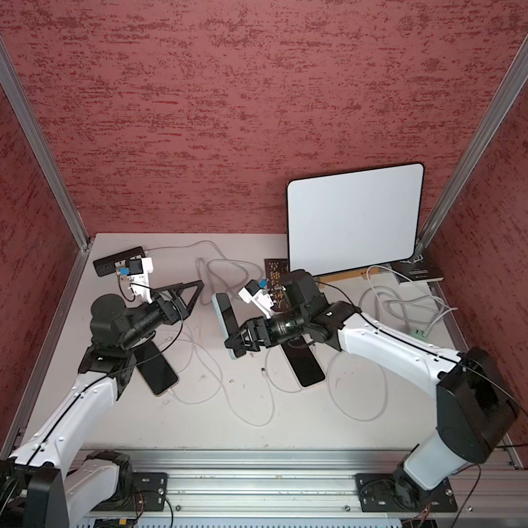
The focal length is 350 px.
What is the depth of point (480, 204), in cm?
98.6
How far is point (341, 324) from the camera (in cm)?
61.0
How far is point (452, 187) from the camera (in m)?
1.072
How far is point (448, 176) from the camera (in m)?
1.077
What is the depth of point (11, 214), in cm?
88.8
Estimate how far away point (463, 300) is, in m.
1.059
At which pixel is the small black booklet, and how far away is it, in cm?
(421, 268), 115.1 cm
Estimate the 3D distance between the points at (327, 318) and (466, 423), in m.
0.248
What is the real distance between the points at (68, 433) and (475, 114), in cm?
115.2
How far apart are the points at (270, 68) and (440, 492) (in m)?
1.014
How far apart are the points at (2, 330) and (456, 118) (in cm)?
127.2
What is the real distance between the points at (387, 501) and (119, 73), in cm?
112.8
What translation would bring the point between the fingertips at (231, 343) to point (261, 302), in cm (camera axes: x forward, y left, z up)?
-2.4, -6.3, 9.1
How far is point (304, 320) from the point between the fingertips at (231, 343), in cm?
18.8
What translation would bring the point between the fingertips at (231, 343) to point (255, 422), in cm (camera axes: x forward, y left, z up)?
6.5, -5.6, -20.3
